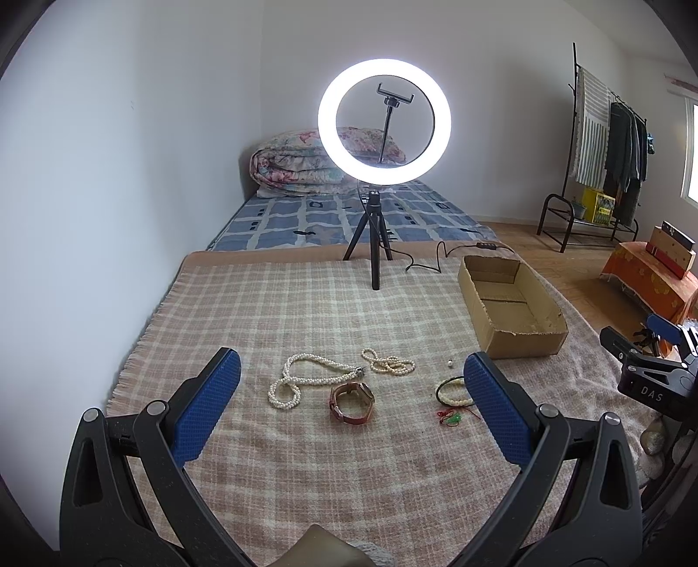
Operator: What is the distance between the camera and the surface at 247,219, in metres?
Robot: 1.001 metres
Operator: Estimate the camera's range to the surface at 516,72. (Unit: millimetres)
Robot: 1300 millimetres
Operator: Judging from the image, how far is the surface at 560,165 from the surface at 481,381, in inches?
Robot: 104.0 inches
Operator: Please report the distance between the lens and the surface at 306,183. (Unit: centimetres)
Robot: 122.2 centimetres
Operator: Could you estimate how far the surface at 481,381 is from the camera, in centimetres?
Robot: 8.9 centimetres
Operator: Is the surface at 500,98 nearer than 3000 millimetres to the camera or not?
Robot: yes
